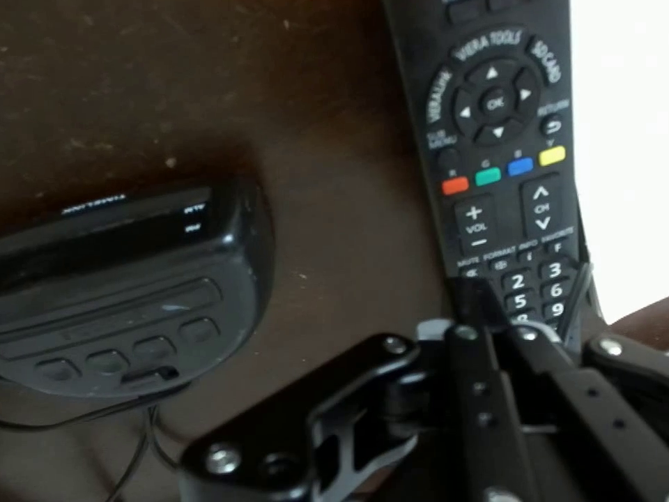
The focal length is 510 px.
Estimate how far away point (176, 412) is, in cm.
24.6
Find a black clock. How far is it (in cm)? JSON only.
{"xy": [110, 286], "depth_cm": 14.7}
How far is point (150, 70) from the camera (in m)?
0.15
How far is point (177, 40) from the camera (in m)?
0.15
